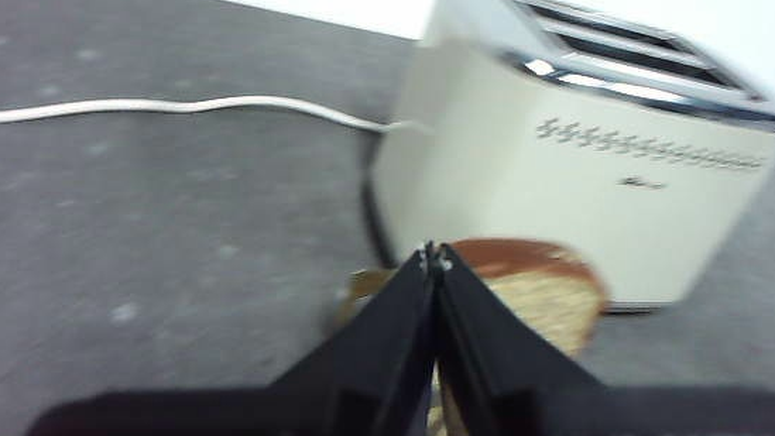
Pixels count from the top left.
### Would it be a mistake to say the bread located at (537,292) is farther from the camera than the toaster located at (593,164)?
yes

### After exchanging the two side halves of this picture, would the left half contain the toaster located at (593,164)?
yes

